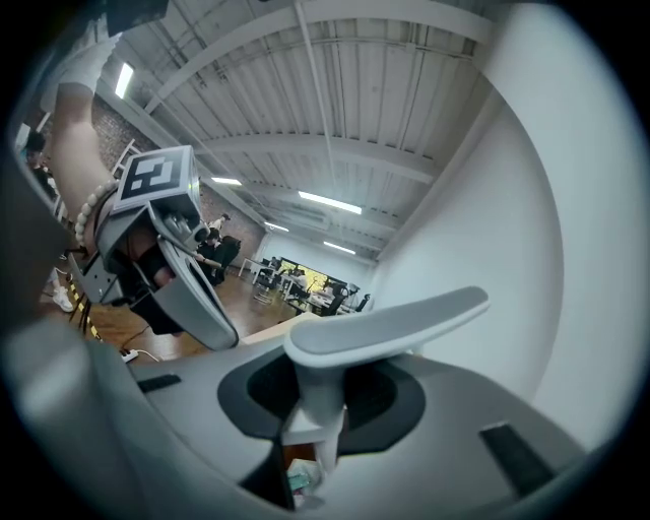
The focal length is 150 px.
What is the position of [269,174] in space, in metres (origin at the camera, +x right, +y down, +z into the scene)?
(-1.362, -2.096, 3.453)

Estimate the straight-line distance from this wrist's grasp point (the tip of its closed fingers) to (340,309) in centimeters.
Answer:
252.0

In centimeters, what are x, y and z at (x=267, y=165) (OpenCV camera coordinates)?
(-129.5, -213.2, 309.7)

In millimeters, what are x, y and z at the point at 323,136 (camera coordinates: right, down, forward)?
(-3, -1778, 1904)

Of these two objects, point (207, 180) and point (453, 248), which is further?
point (207, 180)

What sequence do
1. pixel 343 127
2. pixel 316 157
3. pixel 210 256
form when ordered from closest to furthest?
1. pixel 343 127
2. pixel 210 256
3. pixel 316 157

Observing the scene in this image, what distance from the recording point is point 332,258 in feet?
15.985

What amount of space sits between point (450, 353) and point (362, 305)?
10.488 feet

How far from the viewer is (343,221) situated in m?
4.499

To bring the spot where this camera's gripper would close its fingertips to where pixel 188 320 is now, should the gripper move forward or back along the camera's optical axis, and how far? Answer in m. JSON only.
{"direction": "back", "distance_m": 0.020}

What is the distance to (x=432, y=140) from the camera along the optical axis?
1336 millimetres

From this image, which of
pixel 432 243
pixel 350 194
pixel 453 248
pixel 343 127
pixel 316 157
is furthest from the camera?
pixel 350 194

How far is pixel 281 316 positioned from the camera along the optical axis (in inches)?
129.01

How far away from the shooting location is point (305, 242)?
5.084m

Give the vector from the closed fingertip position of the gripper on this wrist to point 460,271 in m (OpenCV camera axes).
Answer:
(0.963, 0.048, 0.747)

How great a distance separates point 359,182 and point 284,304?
3.694 meters

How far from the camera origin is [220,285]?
314.6 centimetres

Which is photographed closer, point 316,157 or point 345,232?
point 316,157

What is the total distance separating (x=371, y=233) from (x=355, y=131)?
312.7 centimetres

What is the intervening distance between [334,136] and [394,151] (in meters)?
0.879

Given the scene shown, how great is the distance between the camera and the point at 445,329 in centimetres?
6.3

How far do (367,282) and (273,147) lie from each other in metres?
4.181

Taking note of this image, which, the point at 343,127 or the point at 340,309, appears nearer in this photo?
the point at 343,127

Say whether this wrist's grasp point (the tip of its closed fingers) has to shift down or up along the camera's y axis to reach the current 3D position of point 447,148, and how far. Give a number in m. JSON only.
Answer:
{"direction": "up", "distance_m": 1.329}

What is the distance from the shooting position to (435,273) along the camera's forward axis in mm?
1222

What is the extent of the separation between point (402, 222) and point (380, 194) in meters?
0.918

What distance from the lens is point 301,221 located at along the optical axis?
478.1cm
